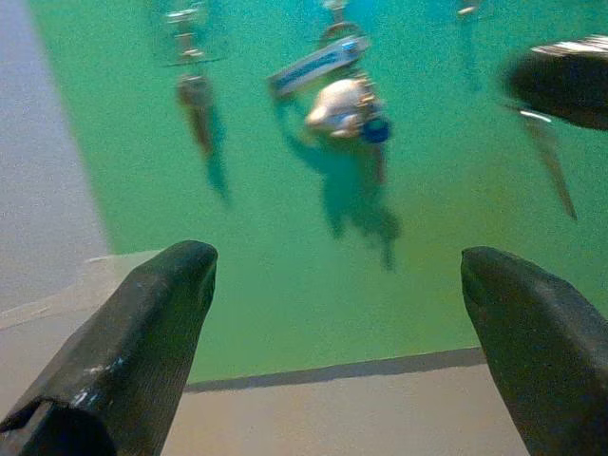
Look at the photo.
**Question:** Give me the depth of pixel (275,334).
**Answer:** 0.339m

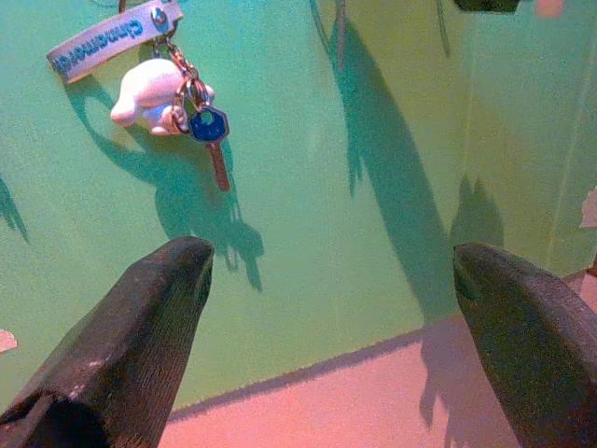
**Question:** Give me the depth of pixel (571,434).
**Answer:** 0.062m

